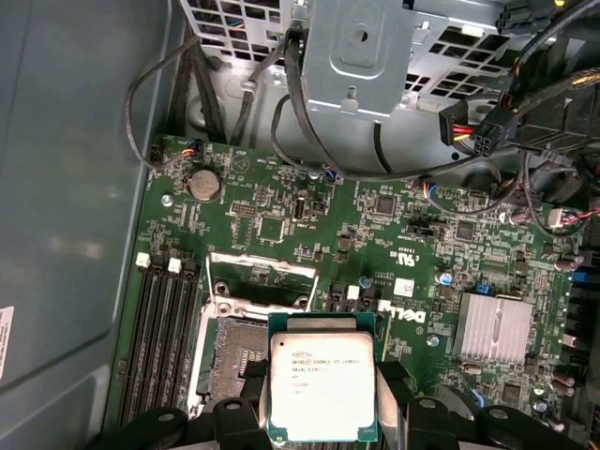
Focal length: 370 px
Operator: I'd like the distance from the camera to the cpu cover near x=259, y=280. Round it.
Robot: 25 cm.
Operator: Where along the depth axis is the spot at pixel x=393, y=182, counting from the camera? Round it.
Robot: 26 cm.
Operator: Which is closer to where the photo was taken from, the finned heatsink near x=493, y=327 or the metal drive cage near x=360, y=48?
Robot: The metal drive cage.
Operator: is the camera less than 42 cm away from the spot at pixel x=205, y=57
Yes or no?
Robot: Yes.
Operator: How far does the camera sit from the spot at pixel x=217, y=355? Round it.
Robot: 25 cm.
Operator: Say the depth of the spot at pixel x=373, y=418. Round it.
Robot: 15 cm.
